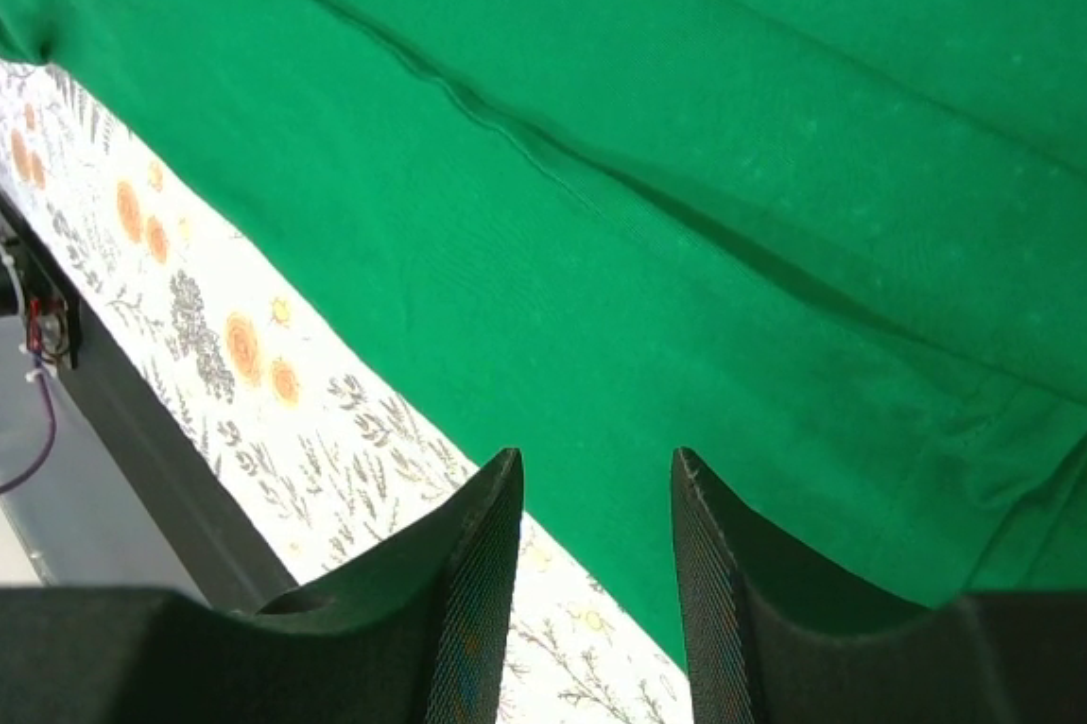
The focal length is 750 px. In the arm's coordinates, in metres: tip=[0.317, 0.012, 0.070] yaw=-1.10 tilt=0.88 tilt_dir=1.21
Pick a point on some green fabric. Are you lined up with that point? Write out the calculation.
Green fabric: at (628, 201)
Going straight down, the gripper lands at: (736, 400)
Gap right in the image ≈ -0.033 m
Gap up in the image ≈ 0.049 m
Image right, in the arm's axes = (cos(yaw), sin(yaw)) = (cos(-1.10), sin(-1.10)) = (0.454, -0.891)
Image up, in the arm's axes = (-sin(yaw), cos(yaw)) = (0.891, 0.454)
Move = gap right × image right + gap up × image up = -0.033 × (0.454, -0.891) + 0.049 × (0.891, 0.454) = (0.029, 0.052) m
New position = tip + move = (0.317, 0.012) + (0.029, 0.052) = (0.346, 0.064) m
Length of the move = √(0.029² + 0.052²) = 0.060 m
Lined up (within 0.02 m)? 0.060 ≥ 0.02, so no
